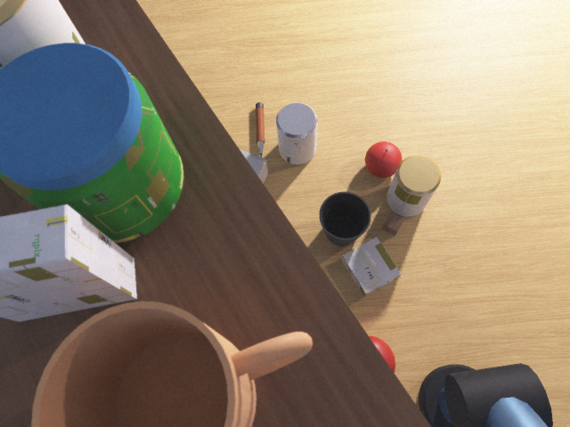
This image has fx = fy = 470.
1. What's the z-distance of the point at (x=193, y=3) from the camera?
roughly 42.9 in
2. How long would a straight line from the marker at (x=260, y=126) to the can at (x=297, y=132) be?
roughly 5.5 in
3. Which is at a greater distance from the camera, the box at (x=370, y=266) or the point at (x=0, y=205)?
the box at (x=370, y=266)
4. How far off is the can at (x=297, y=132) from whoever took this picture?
roughly 32.6 in
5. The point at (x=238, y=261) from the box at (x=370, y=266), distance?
roughly 21.9 in
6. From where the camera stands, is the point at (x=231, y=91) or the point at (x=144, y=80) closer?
the point at (x=144, y=80)
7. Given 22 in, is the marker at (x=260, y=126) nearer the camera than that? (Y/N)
N
